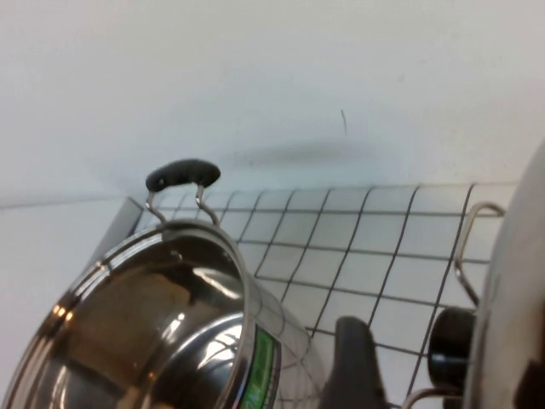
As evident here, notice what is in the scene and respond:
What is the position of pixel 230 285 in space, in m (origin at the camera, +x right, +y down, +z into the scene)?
(-0.036, 0.062, 0.456)

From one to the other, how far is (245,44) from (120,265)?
21.5 cm

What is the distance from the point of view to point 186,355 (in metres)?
0.496

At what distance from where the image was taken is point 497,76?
354mm

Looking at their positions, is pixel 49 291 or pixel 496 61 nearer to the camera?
pixel 496 61

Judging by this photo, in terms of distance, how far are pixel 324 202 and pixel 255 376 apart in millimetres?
256

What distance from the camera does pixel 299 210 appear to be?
554mm

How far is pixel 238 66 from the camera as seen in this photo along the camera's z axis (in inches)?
17.45

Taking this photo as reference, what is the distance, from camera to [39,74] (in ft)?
1.902

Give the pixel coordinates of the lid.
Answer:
(514, 290)

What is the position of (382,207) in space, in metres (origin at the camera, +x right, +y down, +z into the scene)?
(0.107, -0.008, 0.496)

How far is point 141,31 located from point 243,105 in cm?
10.9

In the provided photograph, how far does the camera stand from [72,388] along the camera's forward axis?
444 mm

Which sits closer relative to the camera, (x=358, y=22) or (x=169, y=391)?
(x=358, y=22)

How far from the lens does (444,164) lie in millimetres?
450

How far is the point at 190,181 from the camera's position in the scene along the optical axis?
409 millimetres

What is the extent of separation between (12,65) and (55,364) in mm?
345

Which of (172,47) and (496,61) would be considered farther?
(172,47)
